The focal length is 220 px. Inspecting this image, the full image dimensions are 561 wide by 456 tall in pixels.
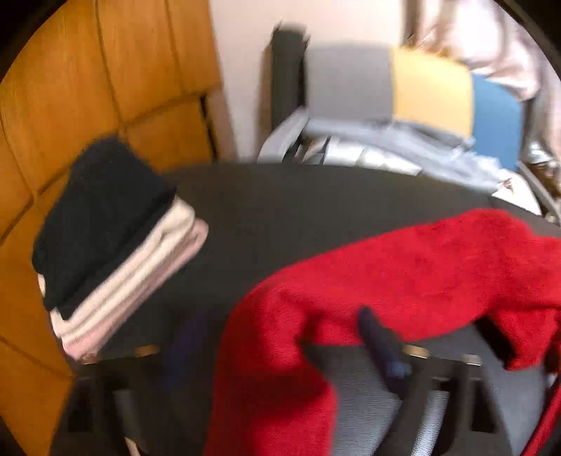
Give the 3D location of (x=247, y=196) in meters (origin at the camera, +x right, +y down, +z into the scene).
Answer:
(-0.054, -0.081, 0.353)

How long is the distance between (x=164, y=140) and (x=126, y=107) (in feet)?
0.77

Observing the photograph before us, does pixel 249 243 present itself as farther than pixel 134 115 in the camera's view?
No

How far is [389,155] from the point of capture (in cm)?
60.3

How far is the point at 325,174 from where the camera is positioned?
379mm

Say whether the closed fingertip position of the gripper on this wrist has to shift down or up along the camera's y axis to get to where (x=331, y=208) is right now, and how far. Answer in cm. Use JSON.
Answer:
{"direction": "up", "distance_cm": 8.7}

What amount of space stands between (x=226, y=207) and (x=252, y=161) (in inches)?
6.83

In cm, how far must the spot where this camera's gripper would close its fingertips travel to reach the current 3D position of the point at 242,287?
10.5

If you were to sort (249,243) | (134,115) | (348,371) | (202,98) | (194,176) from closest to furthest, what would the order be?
(348,371)
(249,243)
(194,176)
(134,115)
(202,98)

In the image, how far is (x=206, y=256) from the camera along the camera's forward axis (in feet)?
0.88

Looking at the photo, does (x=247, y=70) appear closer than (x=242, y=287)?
No

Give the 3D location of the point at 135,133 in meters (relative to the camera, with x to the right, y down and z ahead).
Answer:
(-0.520, -0.405, 0.580)

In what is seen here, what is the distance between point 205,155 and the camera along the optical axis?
952 millimetres

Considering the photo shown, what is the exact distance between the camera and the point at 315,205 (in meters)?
0.31

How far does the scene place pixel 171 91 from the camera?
0.66 m

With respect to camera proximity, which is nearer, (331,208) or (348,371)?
(348,371)

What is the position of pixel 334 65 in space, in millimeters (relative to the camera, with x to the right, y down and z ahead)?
(232, -755, 652)

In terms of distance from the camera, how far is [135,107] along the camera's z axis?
0.53 metres

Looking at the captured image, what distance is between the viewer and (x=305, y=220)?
0.29 m

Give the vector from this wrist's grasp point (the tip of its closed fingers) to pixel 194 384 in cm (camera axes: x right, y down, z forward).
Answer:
(-7.6, 9.1, 2.4)

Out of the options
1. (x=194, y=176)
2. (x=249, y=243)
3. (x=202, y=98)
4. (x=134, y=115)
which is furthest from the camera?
(x=202, y=98)

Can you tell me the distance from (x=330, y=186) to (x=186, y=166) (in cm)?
37.5

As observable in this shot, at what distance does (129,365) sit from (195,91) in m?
1.12

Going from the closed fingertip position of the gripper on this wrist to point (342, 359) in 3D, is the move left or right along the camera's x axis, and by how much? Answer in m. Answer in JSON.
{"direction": "right", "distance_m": 0.054}

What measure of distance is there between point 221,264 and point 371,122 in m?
0.80

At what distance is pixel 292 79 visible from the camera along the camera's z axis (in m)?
0.79

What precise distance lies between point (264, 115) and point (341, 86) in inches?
21.68
